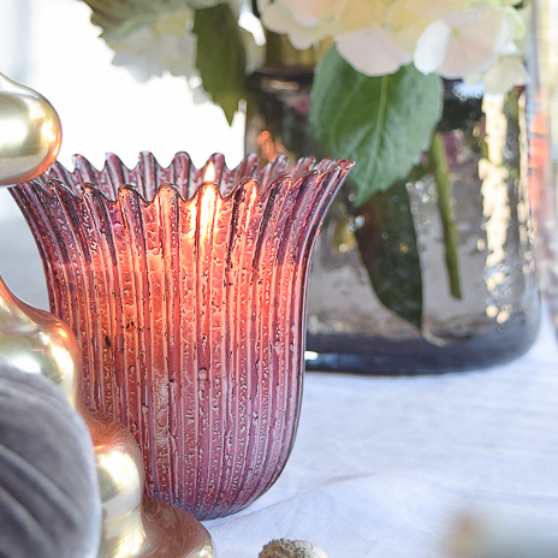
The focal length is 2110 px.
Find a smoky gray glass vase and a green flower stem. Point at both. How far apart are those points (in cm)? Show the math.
Smoky gray glass vase: pixel (417, 242), depth ≈ 83.5 cm
Green flower stem: pixel (446, 211), depth ≈ 83.7 cm
Offset across the image ≈ 1.7 cm
Depth offset = 83.7 - 83.5 = 0.2 cm
Distance = √(offset across the image² + depth offset²) = √(1.7² + 0.2²) = 1.7 cm
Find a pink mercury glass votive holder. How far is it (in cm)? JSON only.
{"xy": [188, 309], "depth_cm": 65.9}
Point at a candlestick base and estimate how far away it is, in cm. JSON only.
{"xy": [37, 343], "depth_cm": 60.1}
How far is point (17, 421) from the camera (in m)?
0.536
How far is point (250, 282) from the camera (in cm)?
66.2
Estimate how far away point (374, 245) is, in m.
0.836
